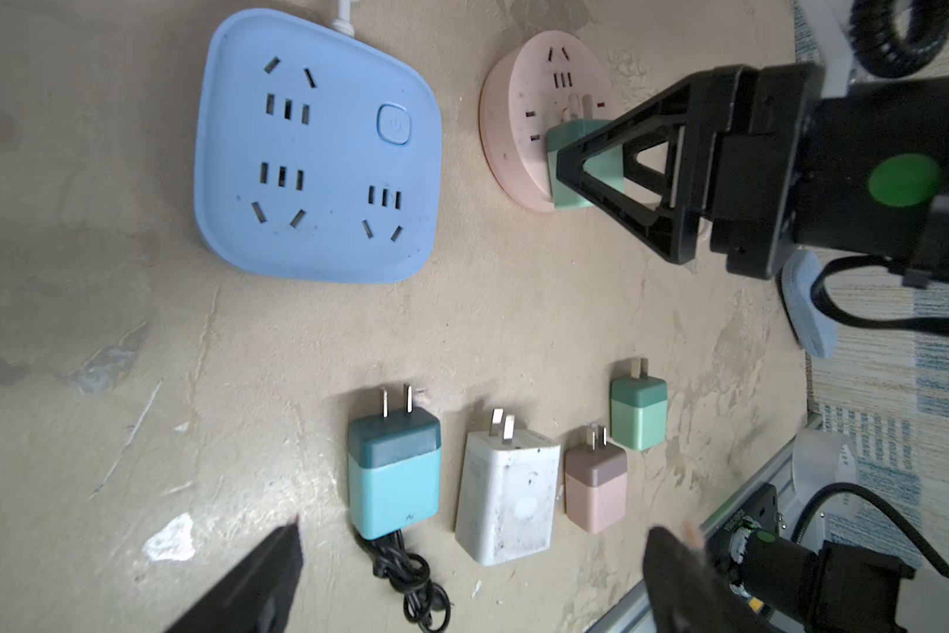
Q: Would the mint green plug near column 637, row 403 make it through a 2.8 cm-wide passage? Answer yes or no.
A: no
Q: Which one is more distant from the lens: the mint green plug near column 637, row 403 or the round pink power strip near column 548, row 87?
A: the mint green plug
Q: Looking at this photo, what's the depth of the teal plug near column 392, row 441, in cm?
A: around 18.3 cm
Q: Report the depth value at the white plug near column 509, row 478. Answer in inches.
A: around 8.5 in
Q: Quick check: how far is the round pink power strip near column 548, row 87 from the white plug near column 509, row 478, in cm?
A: around 22.0 cm
